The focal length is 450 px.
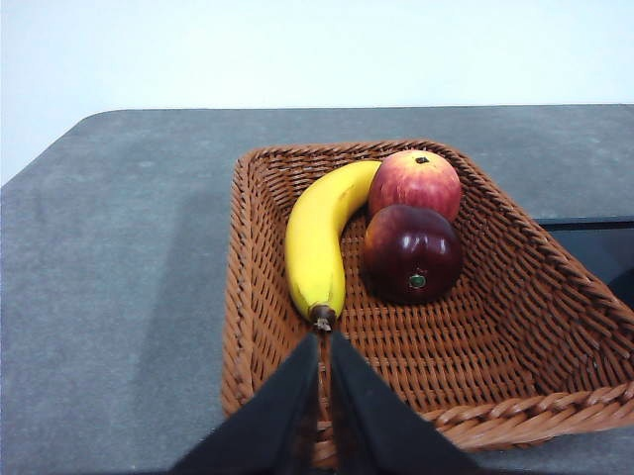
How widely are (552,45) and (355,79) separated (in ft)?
1.00

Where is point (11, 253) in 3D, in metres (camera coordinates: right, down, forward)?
(-0.252, 0.013, 0.363)

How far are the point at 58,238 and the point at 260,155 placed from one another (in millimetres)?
184

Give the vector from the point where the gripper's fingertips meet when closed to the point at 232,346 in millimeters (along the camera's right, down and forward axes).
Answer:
(-42, 19, 79)

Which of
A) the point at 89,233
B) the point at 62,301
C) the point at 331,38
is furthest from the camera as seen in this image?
the point at 331,38

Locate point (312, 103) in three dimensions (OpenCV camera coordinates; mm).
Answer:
(-19, -211, 704)

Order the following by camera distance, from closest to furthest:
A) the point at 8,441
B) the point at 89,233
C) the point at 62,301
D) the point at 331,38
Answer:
the point at 8,441 < the point at 62,301 < the point at 89,233 < the point at 331,38

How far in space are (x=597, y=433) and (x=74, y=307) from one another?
32.7 centimetres

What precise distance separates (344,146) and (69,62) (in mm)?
467

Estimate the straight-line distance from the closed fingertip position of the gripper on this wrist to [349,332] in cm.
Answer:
16.4

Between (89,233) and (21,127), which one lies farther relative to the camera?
(21,127)

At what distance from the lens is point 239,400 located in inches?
7.12

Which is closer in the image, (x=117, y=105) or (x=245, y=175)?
(x=245, y=175)

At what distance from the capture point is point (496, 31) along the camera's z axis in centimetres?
67.3

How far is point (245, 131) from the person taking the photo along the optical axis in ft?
2.02

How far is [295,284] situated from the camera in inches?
10.79

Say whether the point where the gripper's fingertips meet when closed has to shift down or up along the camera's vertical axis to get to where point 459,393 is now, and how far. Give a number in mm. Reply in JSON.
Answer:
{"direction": "down", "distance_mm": 55}

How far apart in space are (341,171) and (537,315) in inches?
7.30

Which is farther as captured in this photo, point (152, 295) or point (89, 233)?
point (89, 233)

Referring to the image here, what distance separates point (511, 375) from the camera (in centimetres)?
25.5

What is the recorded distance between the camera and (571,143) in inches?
23.27

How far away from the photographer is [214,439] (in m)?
0.07

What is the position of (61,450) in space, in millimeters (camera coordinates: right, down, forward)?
(-129, 105, 222)

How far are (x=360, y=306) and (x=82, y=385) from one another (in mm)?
172

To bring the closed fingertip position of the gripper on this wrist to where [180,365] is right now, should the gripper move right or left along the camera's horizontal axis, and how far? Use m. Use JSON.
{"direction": "left", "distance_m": 0.086}

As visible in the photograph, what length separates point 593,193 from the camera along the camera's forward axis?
469 mm

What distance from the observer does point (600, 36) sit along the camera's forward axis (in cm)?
69.2
